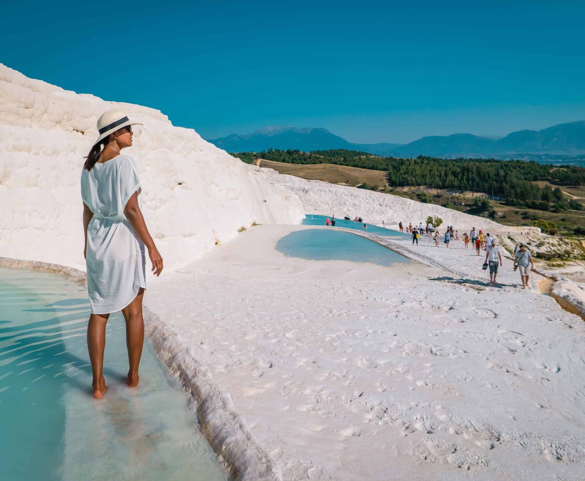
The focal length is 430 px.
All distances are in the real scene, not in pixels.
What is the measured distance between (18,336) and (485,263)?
1479 centimetres

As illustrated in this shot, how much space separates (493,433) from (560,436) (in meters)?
0.76

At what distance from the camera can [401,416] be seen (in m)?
3.79

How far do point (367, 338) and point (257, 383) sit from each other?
8.81 ft

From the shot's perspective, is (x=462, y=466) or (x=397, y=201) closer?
(x=462, y=466)

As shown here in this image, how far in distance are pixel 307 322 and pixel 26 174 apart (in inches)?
342

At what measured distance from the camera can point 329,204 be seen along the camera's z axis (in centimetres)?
6650

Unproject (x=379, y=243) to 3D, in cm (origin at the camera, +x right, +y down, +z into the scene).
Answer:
(474, 14, 2352)

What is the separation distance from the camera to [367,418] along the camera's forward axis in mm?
3641

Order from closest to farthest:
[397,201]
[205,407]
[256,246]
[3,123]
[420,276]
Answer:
[205,407], [3,123], [420,276], [256,246], [397,201]

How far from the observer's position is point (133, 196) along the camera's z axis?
277 cm

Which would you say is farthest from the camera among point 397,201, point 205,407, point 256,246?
point 397,201

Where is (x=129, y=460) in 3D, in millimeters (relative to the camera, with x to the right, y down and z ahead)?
(-828, 1124, 2184)

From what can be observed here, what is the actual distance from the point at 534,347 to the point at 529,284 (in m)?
7.58

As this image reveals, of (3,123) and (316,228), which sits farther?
(316,228)

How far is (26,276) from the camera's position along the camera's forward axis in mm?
5949

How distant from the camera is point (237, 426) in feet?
8.42

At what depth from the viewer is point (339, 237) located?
23.3 meters

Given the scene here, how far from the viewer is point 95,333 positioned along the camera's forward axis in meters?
2.84

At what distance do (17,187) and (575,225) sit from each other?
69.0 metres

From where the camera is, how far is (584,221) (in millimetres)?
63312

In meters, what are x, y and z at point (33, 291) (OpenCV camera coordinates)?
(-3.05, 0.61, 5.07)

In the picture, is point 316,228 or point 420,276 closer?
point 420,276
